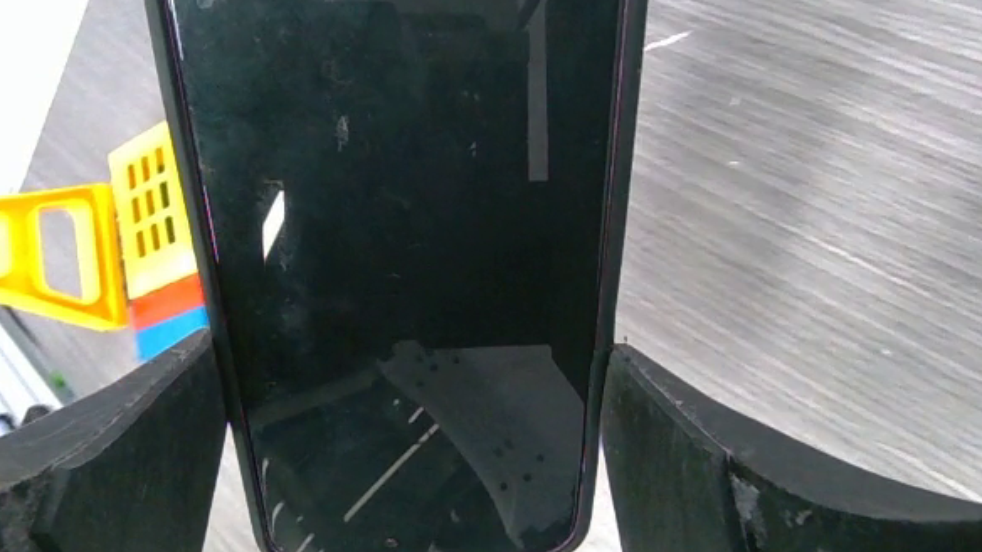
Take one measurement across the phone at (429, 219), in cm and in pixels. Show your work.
Actual size ≈ 7.1 cm
Opposite edges: (194, 219), (622, 219)
Size in the image = 622 - 194 = 428 px
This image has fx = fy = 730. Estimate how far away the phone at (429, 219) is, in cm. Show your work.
Depth = focal length · actual size / size in the image = 730 · 7.1 / 428 = 12.1 cm
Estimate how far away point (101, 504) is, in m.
0.087
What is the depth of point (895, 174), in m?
0.257
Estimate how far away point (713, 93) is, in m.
0.293
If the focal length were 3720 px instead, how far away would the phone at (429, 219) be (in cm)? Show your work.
Depth = focal length · actual size / size in the image = 3720 · 7.1 / 428 = 61.7 cm
